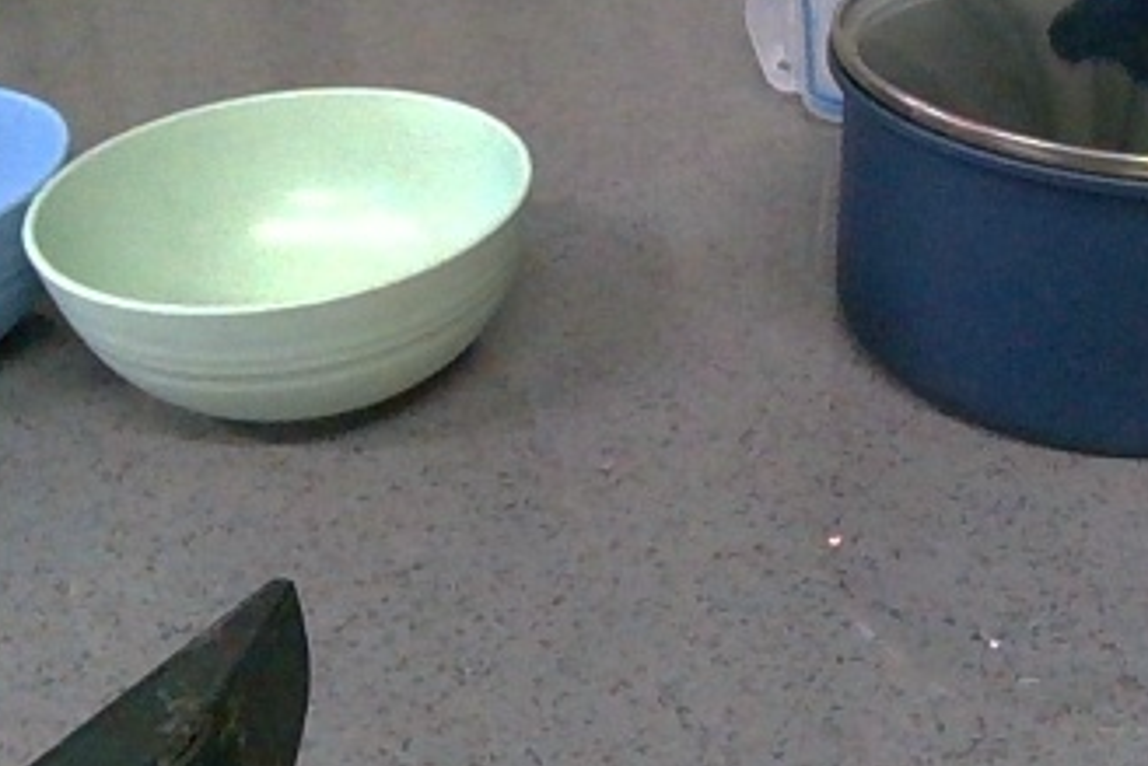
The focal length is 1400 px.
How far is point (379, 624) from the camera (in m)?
0.312
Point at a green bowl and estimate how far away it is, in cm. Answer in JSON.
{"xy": [278, 253], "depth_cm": 42.6}
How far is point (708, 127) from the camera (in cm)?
55.0
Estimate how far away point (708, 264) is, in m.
0.454
